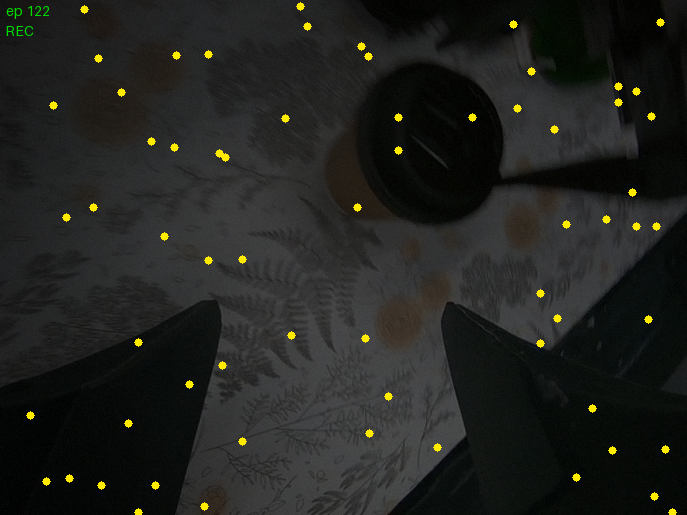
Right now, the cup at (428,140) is 109 millimetres from the gripper tips.
